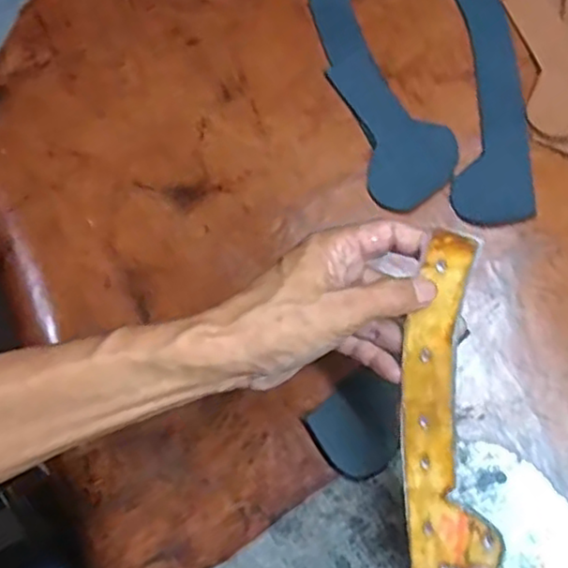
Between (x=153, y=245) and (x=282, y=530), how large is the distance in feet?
0.732

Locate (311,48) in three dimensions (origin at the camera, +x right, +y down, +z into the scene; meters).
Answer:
(0.022, -0.183, 0.532)

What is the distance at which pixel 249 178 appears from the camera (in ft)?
1.692

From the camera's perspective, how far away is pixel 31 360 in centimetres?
34.6

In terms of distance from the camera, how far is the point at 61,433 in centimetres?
35.3

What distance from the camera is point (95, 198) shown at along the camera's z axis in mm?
521

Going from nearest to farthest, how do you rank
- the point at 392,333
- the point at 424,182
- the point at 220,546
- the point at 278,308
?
the point at 278,308 < the point at 392,333 < the point at 220,546 < the point at 424,182

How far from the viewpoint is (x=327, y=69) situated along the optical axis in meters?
0.525

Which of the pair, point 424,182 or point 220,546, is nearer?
point 220,546

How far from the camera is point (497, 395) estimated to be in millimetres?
454

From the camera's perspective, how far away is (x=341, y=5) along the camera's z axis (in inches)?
21.13

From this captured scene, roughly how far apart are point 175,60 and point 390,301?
0.989 feet

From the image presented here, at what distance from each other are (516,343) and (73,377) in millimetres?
291

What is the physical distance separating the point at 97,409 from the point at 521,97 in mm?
371

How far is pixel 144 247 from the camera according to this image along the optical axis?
1.672ft

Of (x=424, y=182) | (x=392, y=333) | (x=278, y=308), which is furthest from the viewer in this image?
(x=424, y=182)

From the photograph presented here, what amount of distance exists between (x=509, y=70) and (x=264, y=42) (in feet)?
0.624

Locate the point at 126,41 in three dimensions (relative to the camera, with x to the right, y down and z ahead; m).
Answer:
(-0.124, -0.191, 0.551)

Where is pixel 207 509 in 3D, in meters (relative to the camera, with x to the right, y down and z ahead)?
(-0.051, 0.150, 0.453)

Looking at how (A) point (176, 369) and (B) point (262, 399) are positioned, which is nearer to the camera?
(A) point (176, 369)

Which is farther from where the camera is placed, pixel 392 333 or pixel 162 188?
pixel 162 188

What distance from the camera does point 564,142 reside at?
0.483m

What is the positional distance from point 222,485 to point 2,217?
0.255 m
